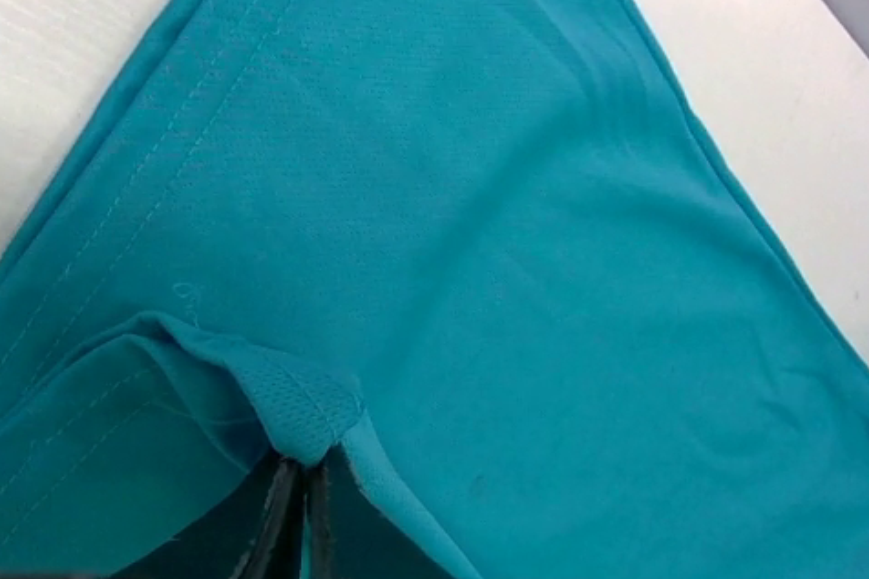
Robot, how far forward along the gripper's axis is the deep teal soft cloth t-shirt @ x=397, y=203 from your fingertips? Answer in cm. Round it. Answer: 7 cm.
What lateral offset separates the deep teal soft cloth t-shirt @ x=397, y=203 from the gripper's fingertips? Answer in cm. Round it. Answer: 2 cm right.
